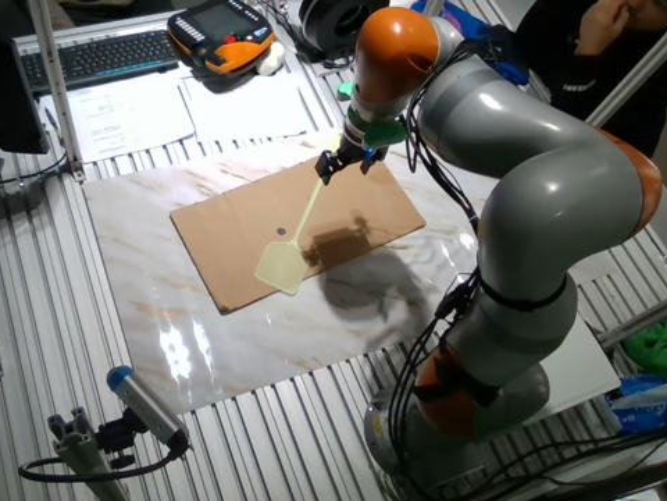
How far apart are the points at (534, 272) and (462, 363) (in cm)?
22.9
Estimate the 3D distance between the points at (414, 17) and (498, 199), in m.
0.375
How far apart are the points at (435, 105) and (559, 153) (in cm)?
18.7
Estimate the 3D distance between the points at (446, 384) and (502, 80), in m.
0.443
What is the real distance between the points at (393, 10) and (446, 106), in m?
0.206
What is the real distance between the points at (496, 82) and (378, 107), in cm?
25.4
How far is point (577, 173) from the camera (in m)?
0.715
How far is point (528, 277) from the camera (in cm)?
75.6
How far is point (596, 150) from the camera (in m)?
0.736
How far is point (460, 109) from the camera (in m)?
0.843
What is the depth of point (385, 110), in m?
1.076
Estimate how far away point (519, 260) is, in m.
0.739
